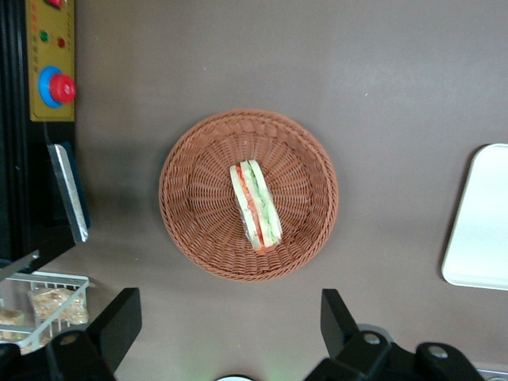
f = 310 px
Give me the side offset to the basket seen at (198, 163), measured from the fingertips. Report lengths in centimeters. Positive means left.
+8.5
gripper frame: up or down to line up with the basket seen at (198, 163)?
up
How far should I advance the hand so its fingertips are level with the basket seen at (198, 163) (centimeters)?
38.4
